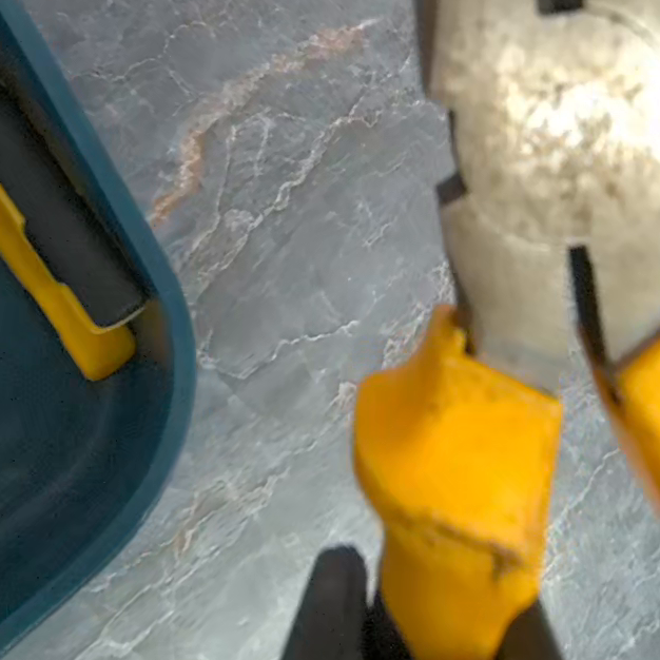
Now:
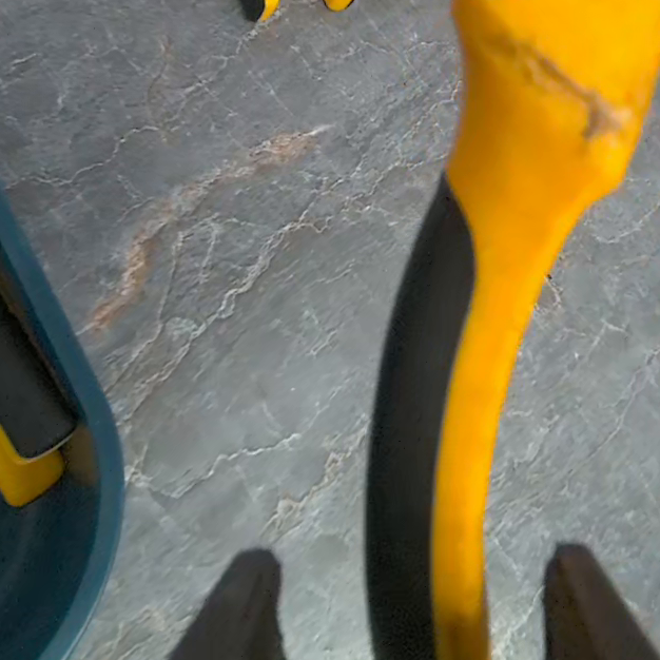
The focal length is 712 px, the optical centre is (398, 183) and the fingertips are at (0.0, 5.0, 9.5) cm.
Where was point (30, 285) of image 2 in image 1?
[95, 167]
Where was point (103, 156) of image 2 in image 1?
[154, 51]
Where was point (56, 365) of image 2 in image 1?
[125, 243]
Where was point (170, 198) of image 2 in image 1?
[221, 93]
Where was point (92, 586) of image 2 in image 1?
[166, 458]
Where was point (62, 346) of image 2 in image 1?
[130, 225]
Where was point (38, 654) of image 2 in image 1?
[118, 513]
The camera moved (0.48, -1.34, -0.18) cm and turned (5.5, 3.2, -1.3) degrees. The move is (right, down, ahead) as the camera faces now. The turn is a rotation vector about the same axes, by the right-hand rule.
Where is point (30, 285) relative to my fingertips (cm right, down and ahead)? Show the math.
In image 1: (95, 167)
Lens distortion: small, but non-square pixels can throw off triangulation
Depth by eye ≈ 17.8 cm
Right of the camera ≈ -9.2 cm
Down from the camera ≈ 2.4 cm
Offset = (right, down, depth) - fingertips = (-9.2, 2.4, 17.8) - (0.0, 5.0, 9.5) = (-9.2, -2.6, 8.3) cm
Between the fingers? no
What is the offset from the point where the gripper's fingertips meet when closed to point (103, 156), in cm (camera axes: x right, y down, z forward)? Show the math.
In image 1: (154, 51)
Lens distortion: small, but non-square pixels can throw off triangulation
Depth by eye ≈ 26.3 cm
Right of the camera = (x - centre x) · depth / focal length = (103 - 398) · 26.3 / 712 = -10.9 cm
Down from the camera = (y - centre y) · depth / focal length = (156 - 183) · 26.3 / 712 = -1.0 cm
Offset = (right, down, depth) - fingertips = (-10.9, -1.0, 26.3) - (0.0, 5.0, 9.5) = (-10.9, -6.0, 16.8) cm
Between the fingers? no
